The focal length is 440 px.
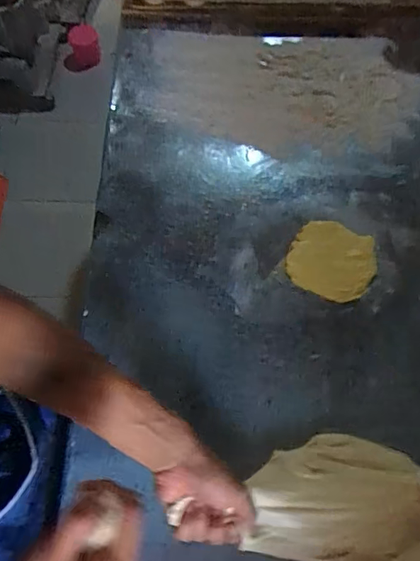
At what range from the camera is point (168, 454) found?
0.430 metres

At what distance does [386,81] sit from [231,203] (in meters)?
0.375

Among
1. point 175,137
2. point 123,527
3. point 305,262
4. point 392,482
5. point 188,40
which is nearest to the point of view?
point 123,527

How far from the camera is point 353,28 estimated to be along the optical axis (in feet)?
2.844

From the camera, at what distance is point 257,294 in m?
0.602

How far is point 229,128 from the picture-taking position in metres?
0.718

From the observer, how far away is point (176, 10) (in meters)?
0.847

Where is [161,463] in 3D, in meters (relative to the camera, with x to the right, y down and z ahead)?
(-0.048, 0.177, 0.430)

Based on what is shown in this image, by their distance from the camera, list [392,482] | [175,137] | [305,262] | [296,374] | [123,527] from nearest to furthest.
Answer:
[123,527] → [392,482] → [296,374] → [305,262] → [175,137]

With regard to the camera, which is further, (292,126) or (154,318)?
(292,126)

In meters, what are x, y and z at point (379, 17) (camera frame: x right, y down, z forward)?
(0.321, -0.499, 0.856)

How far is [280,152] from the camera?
2.262 feet

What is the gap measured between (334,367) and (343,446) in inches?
3.69

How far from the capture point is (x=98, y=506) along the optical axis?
294 millimetres

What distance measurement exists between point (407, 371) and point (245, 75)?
1.749 feet

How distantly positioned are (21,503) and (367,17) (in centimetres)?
96.7

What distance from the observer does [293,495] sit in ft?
1.550

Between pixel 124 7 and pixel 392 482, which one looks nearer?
pixel 392 482

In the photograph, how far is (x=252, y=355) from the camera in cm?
57.0

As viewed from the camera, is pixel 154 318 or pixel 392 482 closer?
pixel 392 482

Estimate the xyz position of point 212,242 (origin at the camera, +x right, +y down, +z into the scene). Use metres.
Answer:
(0.003, -0.053, 0.626)

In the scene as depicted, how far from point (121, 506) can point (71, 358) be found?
0.156m
